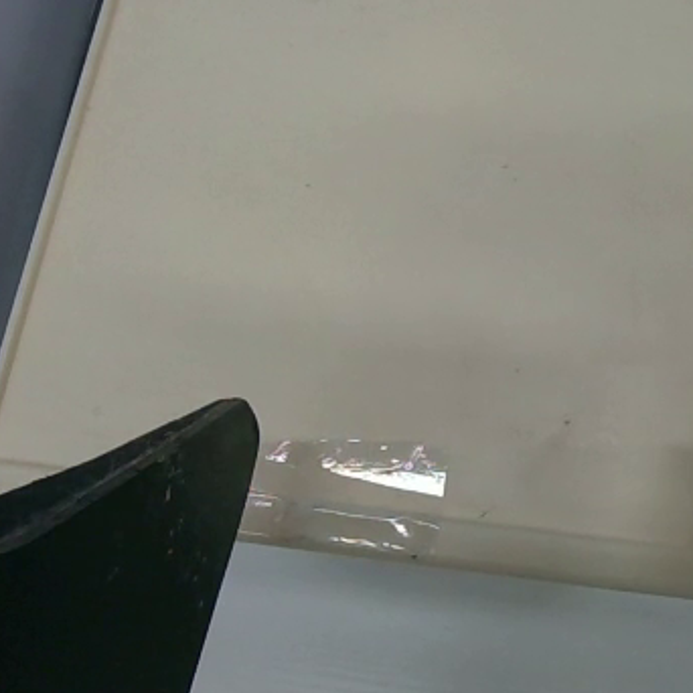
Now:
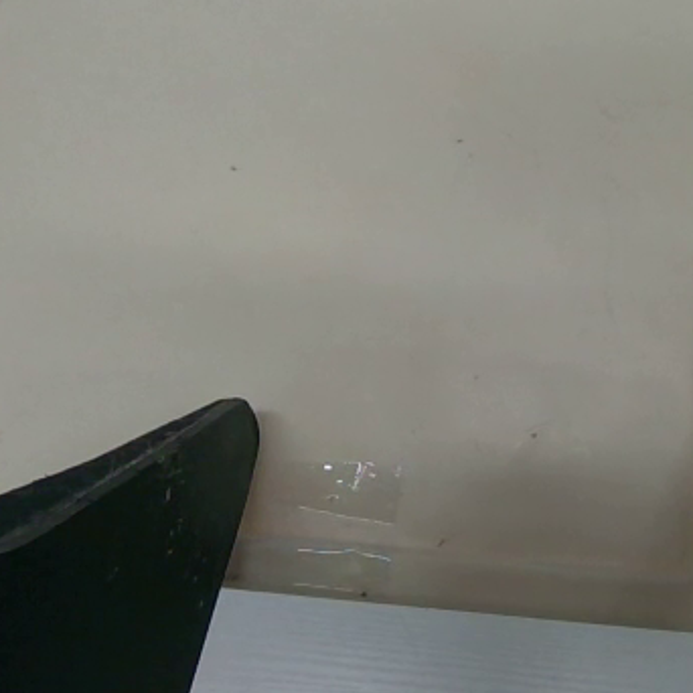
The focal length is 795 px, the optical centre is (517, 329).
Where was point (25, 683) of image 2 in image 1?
on the gripper
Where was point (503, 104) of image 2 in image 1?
[544, 136]
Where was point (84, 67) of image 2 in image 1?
[182, 98]
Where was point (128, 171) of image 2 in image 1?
[217, 186]
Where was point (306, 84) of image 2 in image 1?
[373, 115]
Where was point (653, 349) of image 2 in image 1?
[673, 350]
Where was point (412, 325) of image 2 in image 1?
[461, 324]
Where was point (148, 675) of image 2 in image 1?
on the gripper
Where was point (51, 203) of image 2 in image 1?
[150, 212]
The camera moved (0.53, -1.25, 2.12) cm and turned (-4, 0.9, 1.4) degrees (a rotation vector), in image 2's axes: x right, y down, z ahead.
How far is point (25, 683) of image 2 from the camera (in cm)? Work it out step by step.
Match in image 1: it moves with the camera, so can't triangulate
Depth by eye ≈ 8.2 cm
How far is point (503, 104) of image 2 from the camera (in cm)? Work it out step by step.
Match in image 1: (544, 136)
Lens distortion: small
With the camera's turn undone = (544, 136) rotated by (4, -0.9, -1.4) degrees = (526, 76)
Disparity in y = 76 - 104 = -28 px
Pixels from centre = 76 - 329 = -253 px
Depth = (focal length * move down - pixels from centre * move ahead) / disparity = (795 * (-1.25) - (-253) * 2.12) / (-28) = (-993.75 - (-536.36)) / (-28) = -457.39 / (-28) = 16.3 cm
